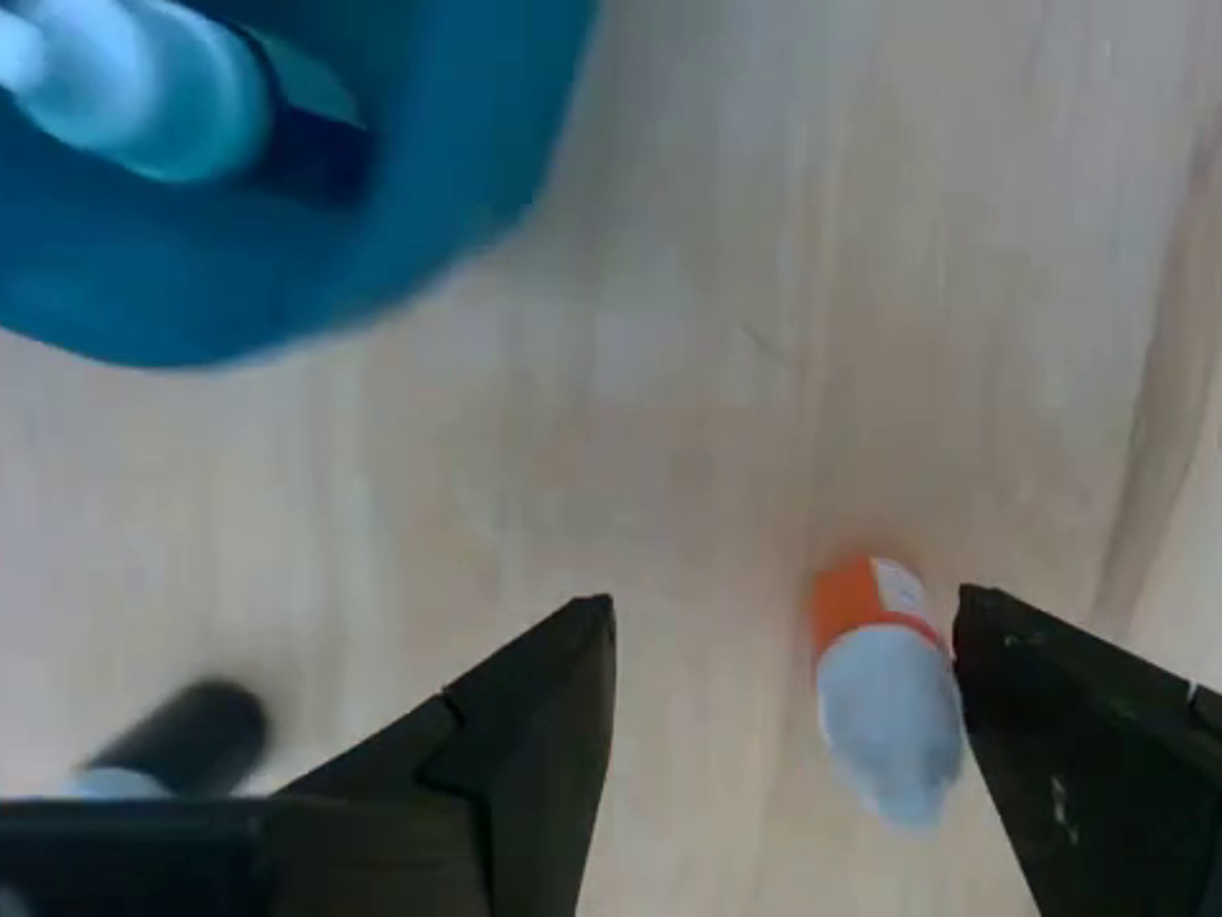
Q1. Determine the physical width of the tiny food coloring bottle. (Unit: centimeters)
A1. 1.7 cm

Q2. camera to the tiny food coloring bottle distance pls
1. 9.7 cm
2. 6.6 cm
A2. 1. 9.7 cm

